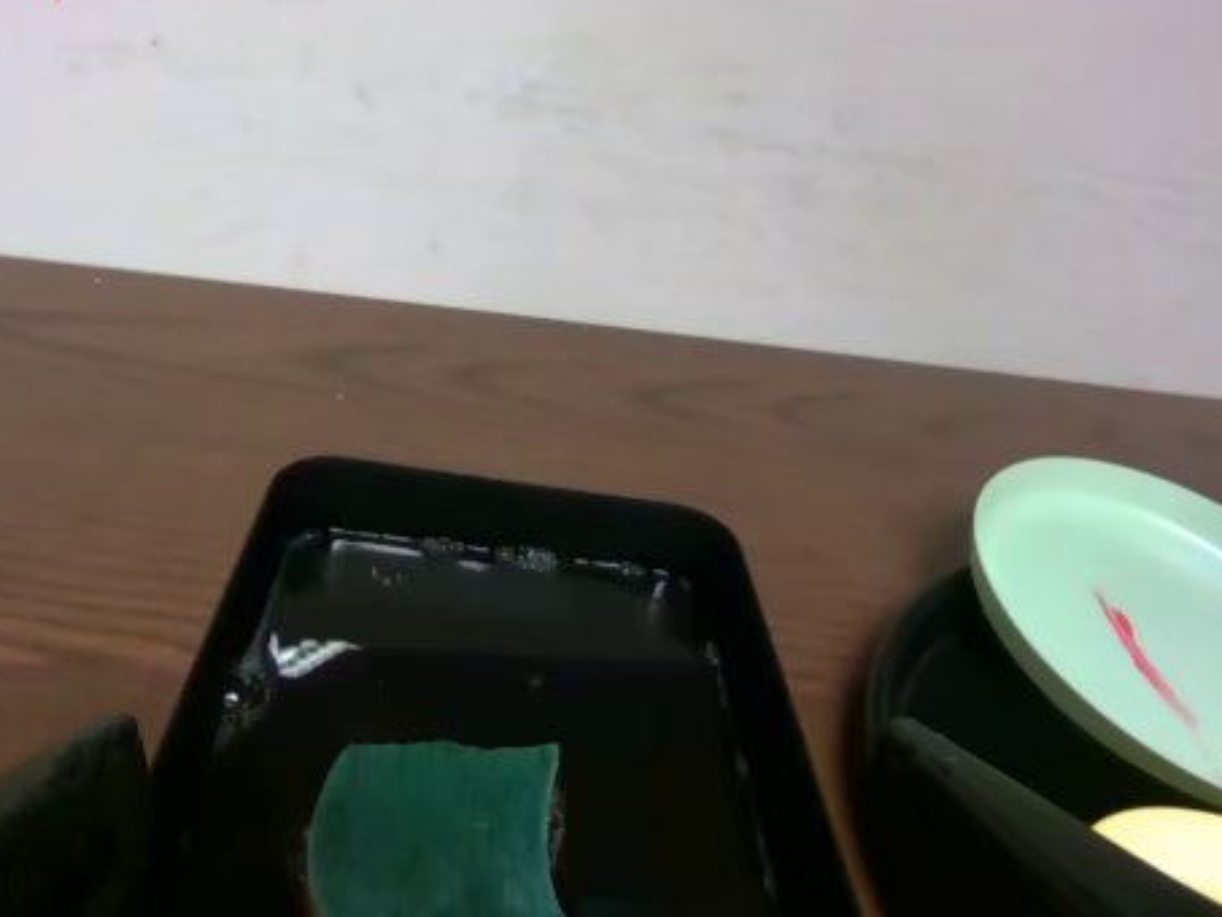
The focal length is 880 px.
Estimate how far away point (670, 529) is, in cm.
35.0
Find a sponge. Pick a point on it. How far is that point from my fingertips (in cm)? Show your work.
Where the fingertips would meet: at (500, 765), depth: about 9.5 cm
Sponge: at (443, 832), depth: about 25.6 cm
Ahead = object depth - fingertip depth = 25.6 - 9.5 = 16.1 cm
Right of the fingertips: about -1.8 cm
Down from the fingertips: about 7.7 cm
Straight-line distance = sqrt(ahead^2 + right^2 + down^2) = sqrt(16.1^2 + (-1.8)^2 + 7.7^2) = 17.9 cm
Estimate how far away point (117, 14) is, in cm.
47.4
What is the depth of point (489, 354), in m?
0.538
